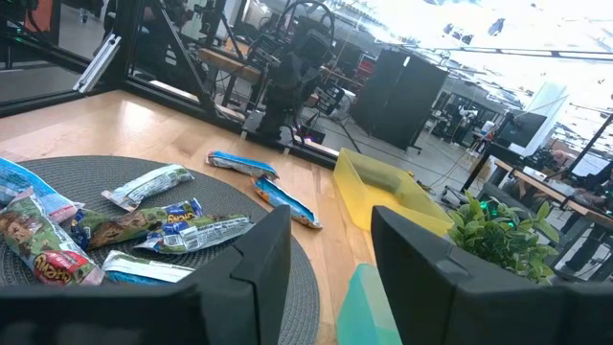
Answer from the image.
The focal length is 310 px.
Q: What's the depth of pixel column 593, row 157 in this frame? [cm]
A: 307.1 cm
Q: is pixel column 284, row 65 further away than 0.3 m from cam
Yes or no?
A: Yes
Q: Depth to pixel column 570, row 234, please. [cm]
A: 254.4 cm
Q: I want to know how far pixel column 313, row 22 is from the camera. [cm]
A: 60.9 cm
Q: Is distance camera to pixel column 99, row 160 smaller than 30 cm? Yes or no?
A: No
